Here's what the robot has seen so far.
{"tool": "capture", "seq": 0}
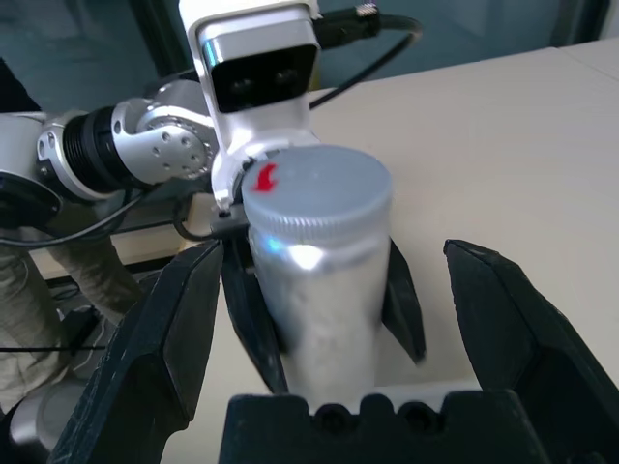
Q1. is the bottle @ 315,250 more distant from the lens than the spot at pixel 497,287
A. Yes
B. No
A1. A.

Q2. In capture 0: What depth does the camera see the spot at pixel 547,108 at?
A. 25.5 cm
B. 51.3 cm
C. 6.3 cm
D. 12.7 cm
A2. B.

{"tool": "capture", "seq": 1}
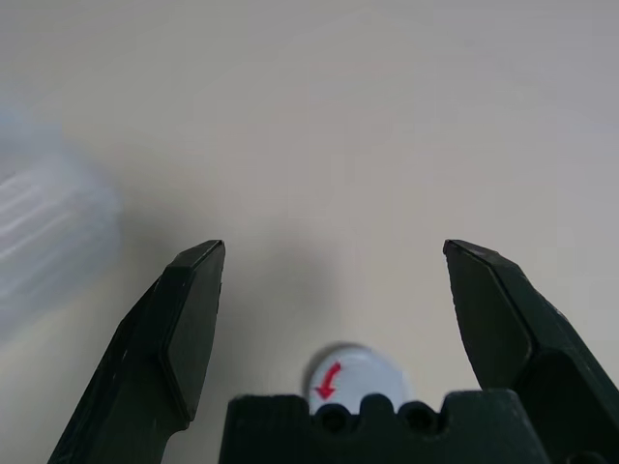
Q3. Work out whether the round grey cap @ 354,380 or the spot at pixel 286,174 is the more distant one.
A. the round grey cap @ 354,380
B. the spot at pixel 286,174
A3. B.

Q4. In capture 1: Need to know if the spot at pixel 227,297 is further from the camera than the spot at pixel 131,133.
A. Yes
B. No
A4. B.

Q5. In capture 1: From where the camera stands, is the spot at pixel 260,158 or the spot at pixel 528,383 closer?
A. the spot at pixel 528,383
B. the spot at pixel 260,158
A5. A.

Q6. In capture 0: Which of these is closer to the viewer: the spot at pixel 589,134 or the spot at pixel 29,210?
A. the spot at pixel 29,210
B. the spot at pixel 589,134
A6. A.

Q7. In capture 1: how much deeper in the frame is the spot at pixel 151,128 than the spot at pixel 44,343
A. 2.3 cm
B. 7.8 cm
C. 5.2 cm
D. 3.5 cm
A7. B.

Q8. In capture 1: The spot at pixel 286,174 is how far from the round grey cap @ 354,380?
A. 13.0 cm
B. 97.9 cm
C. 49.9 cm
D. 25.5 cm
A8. A.

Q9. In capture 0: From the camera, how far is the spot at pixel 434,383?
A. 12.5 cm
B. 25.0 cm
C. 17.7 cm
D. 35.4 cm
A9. B.

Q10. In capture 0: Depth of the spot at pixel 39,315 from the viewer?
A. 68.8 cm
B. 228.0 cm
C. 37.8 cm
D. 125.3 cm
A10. A.

